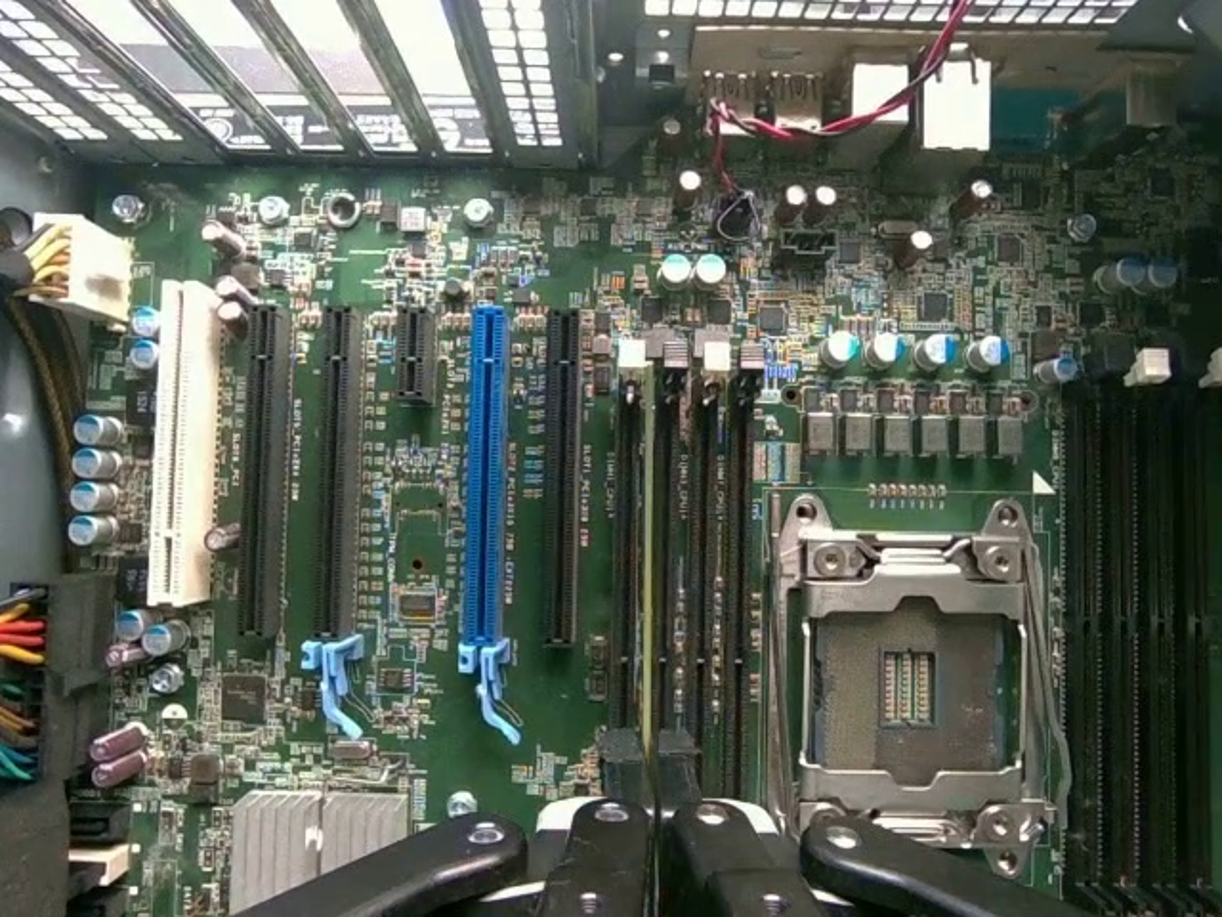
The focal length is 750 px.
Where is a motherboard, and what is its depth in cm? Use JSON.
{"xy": [499, 469], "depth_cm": 20.5}
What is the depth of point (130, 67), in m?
0.170
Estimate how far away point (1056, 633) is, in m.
0.208
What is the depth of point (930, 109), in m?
0.185
